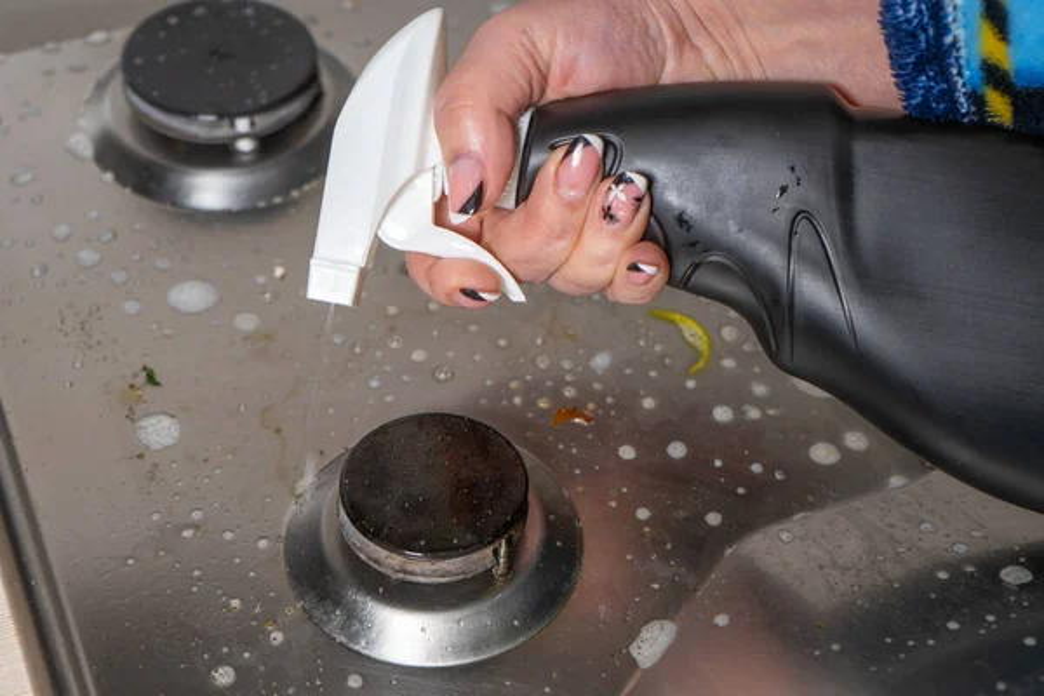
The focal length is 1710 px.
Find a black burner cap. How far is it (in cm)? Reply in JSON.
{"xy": [434, 486], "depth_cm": 54.0}
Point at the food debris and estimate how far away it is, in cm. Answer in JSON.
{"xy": [689, 334], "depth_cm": 64.8}
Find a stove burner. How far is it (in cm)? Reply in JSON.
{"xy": [434, 543], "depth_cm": 52.7}
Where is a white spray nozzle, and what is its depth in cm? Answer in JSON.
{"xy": [388, 169], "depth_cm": 55.0}
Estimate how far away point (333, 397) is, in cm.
61.4
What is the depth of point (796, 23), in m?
0.651
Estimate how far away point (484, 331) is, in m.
0.643
